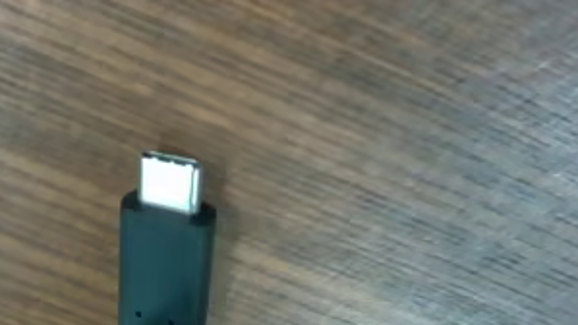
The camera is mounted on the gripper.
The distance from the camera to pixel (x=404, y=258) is 9 cm.
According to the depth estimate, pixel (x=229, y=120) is 8 cm from the camera.
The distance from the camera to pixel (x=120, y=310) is 8 cm.
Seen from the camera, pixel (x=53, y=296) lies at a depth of 9 cm.
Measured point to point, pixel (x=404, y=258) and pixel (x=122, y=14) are 5 cm apart.
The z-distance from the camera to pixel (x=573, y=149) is 9 cm.
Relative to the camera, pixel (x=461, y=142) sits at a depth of 8 cm.
